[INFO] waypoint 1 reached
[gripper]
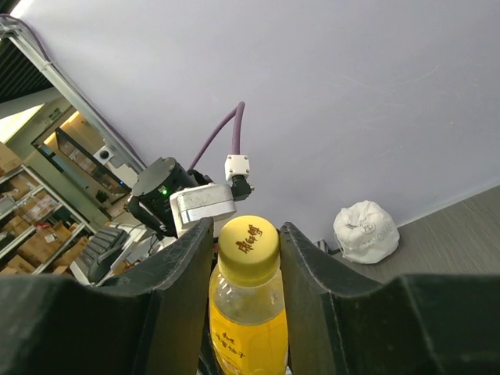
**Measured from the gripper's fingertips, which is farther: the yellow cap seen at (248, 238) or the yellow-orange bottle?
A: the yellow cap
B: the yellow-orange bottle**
B

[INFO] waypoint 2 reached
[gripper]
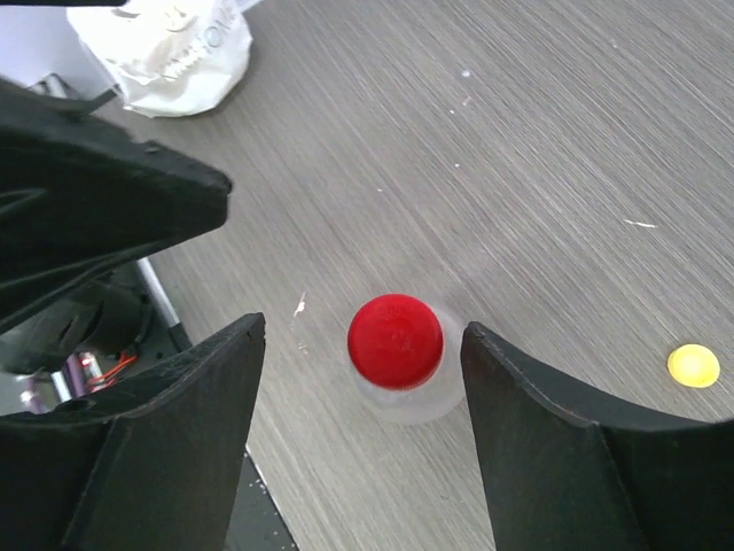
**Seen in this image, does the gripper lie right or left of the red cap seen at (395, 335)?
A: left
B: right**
A

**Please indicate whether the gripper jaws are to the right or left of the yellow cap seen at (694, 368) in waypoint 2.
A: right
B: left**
B

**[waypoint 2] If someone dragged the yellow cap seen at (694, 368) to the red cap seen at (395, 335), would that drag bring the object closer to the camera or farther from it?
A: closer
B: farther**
A

